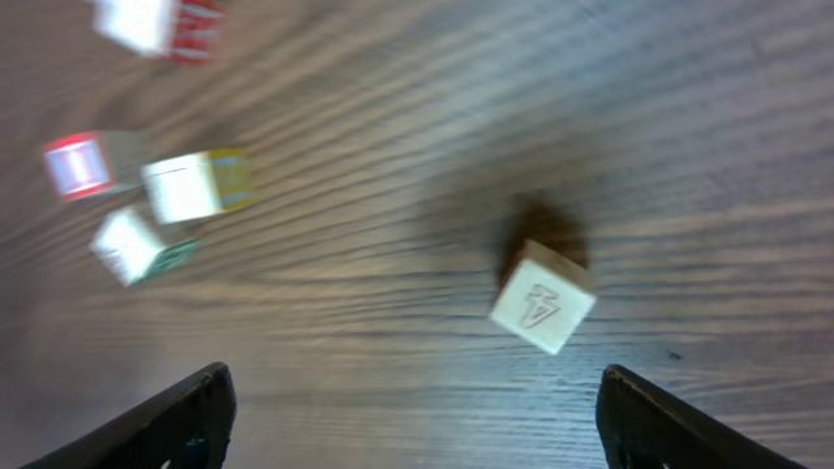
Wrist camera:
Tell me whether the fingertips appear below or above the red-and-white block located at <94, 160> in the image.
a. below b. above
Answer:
a.
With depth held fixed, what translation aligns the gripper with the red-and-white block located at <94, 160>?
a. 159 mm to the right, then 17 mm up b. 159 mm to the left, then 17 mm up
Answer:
b.
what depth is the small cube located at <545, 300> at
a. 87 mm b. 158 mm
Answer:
b.
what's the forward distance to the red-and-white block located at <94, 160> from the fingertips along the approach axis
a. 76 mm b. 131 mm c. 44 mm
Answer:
b.
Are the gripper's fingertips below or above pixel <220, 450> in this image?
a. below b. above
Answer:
b.
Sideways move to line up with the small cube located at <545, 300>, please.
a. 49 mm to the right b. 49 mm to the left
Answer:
a.
